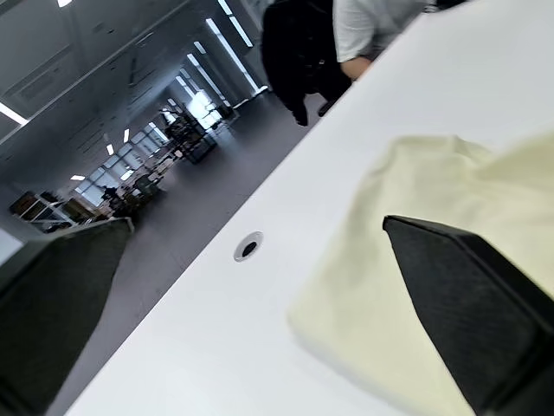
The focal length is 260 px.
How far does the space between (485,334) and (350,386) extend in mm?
169

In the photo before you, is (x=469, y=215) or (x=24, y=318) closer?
(x=24, y=318)

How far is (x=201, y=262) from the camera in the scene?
0.599 meters

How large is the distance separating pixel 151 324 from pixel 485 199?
57.9cm

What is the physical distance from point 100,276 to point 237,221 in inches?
21.65

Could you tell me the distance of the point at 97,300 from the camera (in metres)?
0.077

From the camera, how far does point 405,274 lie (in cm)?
8.7

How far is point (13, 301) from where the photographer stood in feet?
0.175

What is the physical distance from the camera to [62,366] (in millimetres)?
63

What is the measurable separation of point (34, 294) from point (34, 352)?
1.2 cm

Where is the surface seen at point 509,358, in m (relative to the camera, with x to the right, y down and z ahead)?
(0.044, 0.026, 0.049)

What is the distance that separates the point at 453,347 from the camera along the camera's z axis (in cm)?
6.4

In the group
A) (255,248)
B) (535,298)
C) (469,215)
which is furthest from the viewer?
(255,248)

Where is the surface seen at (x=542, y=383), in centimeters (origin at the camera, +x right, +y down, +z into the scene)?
(4.4, 2.7, 4.2)

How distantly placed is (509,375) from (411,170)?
326 mm

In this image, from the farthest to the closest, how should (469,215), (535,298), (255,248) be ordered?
(255,248)
(469,215)
(535,298)

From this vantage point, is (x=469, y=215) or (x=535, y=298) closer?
(x=535, y=298)

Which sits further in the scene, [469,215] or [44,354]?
[469,215]

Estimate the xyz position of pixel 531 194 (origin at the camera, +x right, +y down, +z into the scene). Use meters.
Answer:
(0.203, -0.020, 0.208)

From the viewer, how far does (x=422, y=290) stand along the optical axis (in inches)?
3.01

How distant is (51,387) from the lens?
5.8cm

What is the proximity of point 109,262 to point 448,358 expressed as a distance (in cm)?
10.1

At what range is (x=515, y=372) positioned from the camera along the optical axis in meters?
0.047
